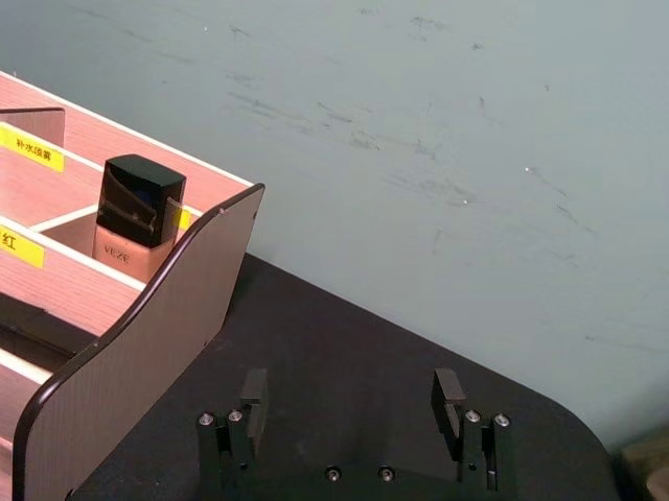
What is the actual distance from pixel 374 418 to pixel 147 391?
0.17 meters

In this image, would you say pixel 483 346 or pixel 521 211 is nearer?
pixel 521 211

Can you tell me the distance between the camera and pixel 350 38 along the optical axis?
0.39m

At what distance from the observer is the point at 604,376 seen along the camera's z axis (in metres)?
0.44

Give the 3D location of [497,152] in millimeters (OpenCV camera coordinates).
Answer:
(156, -93, 387)

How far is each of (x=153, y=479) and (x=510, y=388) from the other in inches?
13.77

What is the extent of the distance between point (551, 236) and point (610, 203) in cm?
5.8

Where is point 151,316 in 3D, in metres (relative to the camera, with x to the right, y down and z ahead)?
(-0.091, 0.033, 0.207)

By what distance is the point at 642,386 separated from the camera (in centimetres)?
43.0

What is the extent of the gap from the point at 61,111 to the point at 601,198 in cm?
46.0

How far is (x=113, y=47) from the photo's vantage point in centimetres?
45.3

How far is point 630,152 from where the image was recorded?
35.8 centimetres

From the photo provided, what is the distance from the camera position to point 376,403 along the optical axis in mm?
343

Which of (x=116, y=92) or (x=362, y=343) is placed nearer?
(x=362, y=343)

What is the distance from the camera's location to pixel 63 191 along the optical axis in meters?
0.27

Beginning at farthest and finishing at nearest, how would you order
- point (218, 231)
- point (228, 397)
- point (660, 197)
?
point (660, 197) > point (228, 397) > point (218, 231)

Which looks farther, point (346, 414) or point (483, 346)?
point (483, 346)

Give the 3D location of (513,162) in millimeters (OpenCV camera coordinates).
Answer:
(171, -84, 386)

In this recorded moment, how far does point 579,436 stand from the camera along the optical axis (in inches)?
15.74

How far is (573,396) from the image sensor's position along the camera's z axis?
17.87 inches

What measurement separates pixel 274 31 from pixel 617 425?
21.88 inches

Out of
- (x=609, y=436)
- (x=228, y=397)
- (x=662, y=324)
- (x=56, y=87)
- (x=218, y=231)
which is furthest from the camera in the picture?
(x=56, y=87)

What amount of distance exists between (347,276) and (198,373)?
0.21 m
